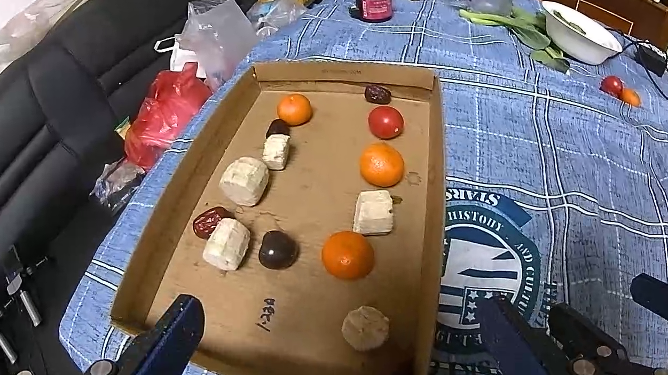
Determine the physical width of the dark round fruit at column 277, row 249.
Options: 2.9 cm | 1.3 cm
2.9 cm
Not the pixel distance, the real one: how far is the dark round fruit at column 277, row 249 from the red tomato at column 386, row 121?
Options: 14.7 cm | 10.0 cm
14.7 cm
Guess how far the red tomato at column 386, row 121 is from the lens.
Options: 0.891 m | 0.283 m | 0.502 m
0.283 m
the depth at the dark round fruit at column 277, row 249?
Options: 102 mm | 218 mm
218 mm
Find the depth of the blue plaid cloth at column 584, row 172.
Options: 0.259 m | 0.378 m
0.259 m
